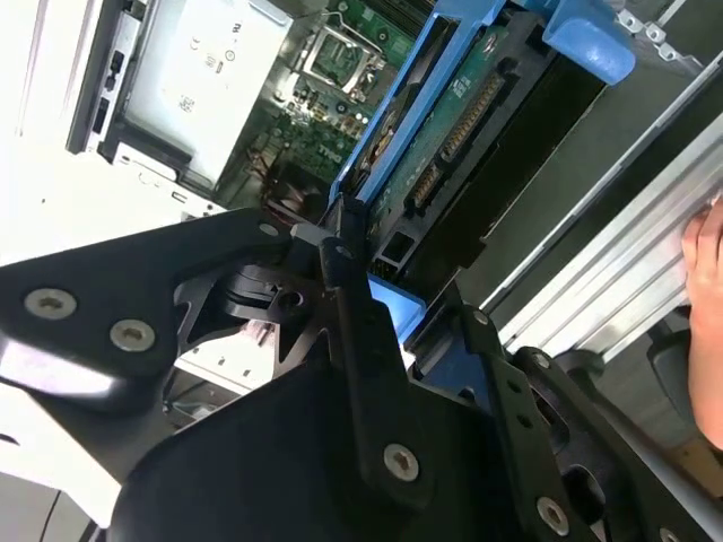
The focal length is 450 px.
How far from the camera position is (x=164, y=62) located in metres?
0.293

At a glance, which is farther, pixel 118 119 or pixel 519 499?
pixel 118 119

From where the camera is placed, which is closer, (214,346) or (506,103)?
(506,103)

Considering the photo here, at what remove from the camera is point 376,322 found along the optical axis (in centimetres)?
9.1

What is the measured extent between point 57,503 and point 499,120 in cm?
140.2

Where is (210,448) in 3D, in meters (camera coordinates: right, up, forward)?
(-0.020, -0.025, 0.061)

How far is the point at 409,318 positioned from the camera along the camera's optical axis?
0.425 ft

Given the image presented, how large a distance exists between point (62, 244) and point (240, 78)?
409mm

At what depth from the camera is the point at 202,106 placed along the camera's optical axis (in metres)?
0.308

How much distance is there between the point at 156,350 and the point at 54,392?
0.014 metres

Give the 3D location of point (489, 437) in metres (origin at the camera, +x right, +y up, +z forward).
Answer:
(0.024, -0.031, 0.083)

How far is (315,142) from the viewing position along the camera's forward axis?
457 millimetres

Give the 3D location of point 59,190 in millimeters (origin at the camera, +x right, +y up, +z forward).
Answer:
(-353, 93, 522)

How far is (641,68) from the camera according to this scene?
0.360 m

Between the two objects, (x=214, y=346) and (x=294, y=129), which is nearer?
(x=294, y=129)

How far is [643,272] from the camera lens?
54.3cm

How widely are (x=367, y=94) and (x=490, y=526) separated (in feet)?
1.365

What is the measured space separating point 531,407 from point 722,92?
29.7 cm

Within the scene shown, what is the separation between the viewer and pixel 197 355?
2.136 ft

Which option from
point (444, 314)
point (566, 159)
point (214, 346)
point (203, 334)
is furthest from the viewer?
point (214, 346)

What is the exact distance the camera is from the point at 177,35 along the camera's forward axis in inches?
11.19

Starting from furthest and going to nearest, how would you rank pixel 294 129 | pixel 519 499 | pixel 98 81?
pixel 294 129 → pixel 98 81 → pixel 519 499

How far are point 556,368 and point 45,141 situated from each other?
57.1 centimetres
